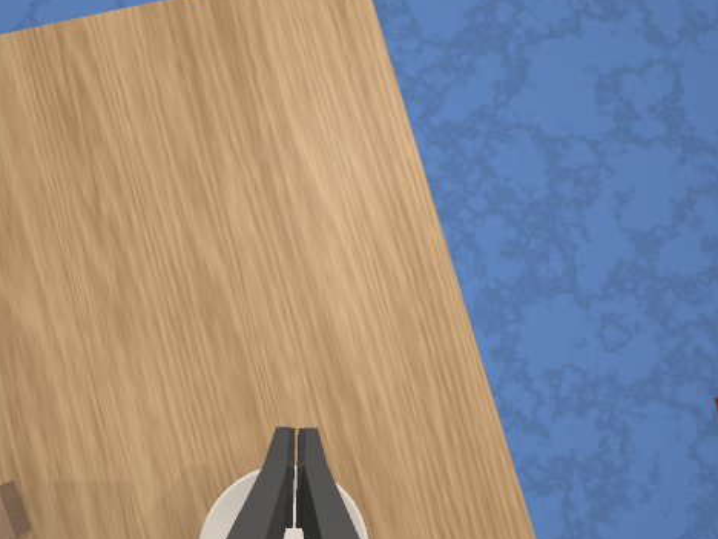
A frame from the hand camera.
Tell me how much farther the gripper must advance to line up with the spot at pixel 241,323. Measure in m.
0.273 m.
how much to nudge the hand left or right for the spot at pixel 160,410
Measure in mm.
131 mm to the left.
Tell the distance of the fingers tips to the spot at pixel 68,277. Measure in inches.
14.0 in.
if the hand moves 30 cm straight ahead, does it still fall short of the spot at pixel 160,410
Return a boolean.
False
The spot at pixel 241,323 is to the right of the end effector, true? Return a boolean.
False
